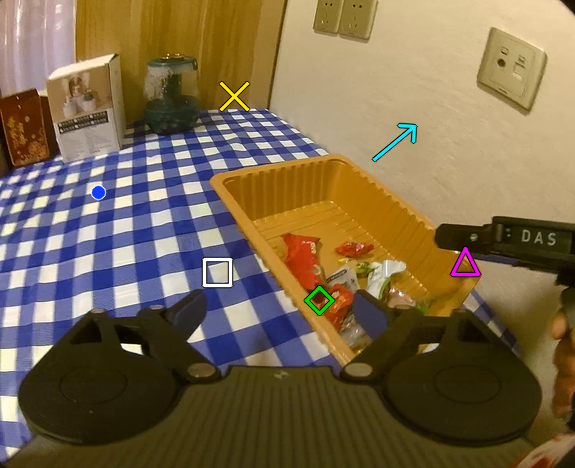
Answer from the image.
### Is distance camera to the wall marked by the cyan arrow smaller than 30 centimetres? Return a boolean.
false

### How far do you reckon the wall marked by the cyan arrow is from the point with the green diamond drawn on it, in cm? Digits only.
30.4

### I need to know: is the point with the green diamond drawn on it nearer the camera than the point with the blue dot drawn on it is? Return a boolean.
true

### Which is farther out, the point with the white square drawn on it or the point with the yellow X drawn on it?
point with the yellow X drawn on it

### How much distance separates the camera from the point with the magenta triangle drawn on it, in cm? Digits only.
25.6

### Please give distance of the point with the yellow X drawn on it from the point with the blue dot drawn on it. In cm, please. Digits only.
44.8

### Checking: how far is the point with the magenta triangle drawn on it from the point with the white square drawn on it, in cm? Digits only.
28.5

